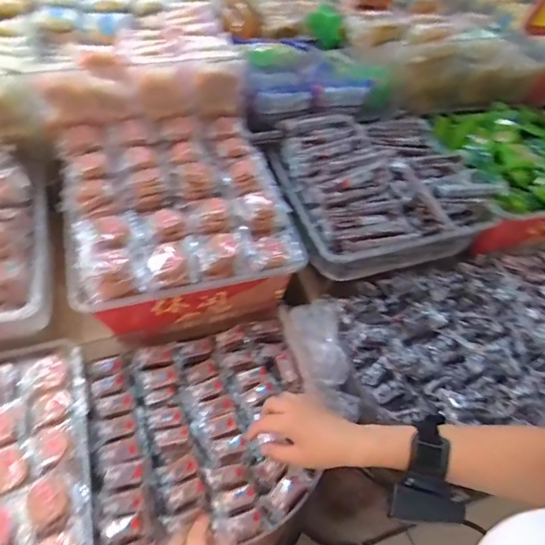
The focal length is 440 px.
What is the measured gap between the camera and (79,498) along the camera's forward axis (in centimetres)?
48.8

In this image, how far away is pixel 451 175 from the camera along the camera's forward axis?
0.703 meters

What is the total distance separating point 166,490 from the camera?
1.754 ft

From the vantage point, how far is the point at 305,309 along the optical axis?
25.62 inches

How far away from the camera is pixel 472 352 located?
61.6 centimetres

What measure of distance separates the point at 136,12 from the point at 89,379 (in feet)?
2.132

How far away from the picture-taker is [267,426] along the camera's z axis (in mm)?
490

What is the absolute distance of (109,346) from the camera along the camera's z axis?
24.95 inches

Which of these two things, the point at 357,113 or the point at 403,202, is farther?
the point at 357,113

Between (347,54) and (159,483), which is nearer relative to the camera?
(159,483)

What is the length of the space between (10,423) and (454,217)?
65.9 centimetres

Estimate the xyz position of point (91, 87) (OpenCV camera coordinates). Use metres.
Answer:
(-0.256, -0.263, 0.629)

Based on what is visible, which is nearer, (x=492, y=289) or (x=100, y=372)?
(x=100, y=372)

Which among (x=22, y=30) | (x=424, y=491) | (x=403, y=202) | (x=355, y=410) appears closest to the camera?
(x=424, y=491)

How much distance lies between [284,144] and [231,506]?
53.3 centimetres

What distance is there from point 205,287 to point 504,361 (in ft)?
1.395

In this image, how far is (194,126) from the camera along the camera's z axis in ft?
2.225

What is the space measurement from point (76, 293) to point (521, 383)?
1.963 feet

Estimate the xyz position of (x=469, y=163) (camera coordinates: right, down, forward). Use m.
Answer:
(0.344, -0.190, 0.773)

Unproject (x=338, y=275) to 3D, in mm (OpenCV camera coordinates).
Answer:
(99, 4, 667)

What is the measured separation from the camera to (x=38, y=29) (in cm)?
77.5

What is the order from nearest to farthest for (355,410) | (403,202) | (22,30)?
(355,410) → (403,202) → (22,30)

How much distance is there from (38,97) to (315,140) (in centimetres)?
41.3
